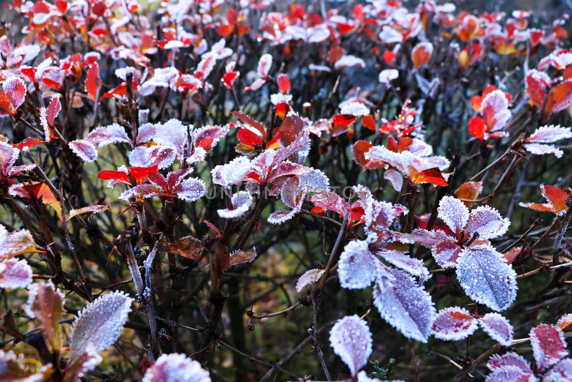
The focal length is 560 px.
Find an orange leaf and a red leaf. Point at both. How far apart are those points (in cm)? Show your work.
Orange leaf: at (427, 176), depth ≈ 25.0 cm
Red leaf: at (453, 324), depth ≈ 22.0 cm
Offset in the image plane ≈ 5.9 cm
Depth offset = 25.0 - 22.0 = 3.0 cm
Straight-line distance = √(offset in the image plane² + depth offset²) = √(5.9² + 3.0²) = 6.6 cm
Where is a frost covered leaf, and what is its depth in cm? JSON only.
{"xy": [404, 304], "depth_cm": 21.4}
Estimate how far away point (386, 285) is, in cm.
21.5
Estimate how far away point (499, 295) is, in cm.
22.3
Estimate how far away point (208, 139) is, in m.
0.28
